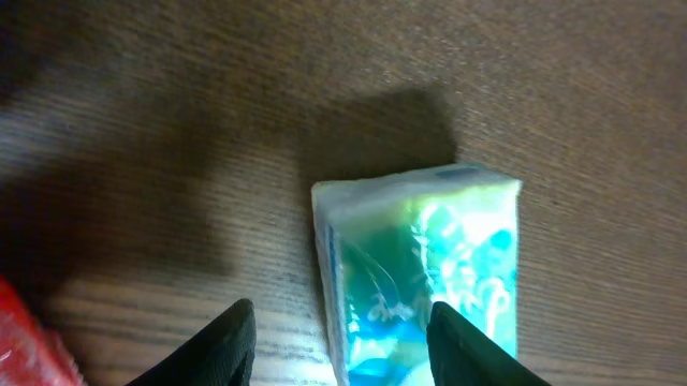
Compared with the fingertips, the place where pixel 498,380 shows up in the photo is lower.
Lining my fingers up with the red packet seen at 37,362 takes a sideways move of 7.9 centimeters to the left.
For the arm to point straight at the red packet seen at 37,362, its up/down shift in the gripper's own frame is 0.7 centimeters down.
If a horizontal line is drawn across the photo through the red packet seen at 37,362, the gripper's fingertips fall above it.
